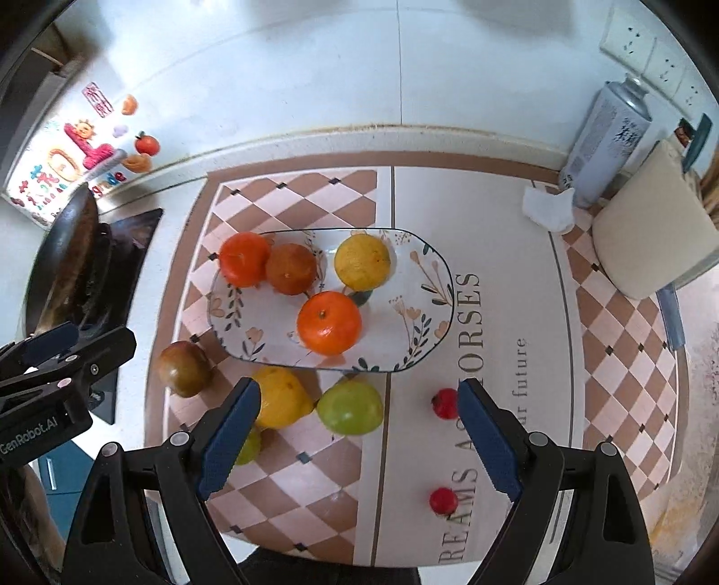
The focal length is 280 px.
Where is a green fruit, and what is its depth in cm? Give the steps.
Location: (350, 409)
Endpoints: (316, 407), (383, 407)
Size in the image = 383 - 316 = 67 px
Physical size ≈ 6.1 cm
Depth = focal length * physical size / size in the image = 280 * 6.1 / 67 = 25.5 cm
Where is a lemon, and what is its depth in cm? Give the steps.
Location: (363, 254)
Endpoints: (347, 239), (378, 286)
Size in the image = sqrt((378 - 347)^2 + (286 - 239)^2) = 56 px
Physical size ≈ 5.6 cm
Depth = focal length * physical size / size in the image = 280 * 5.6 / 56 = 28.0 cm
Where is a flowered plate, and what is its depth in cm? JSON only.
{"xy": [408, 313], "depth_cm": 29.2}
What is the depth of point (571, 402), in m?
0.242
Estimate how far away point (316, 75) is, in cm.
26.5
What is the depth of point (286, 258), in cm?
27.1
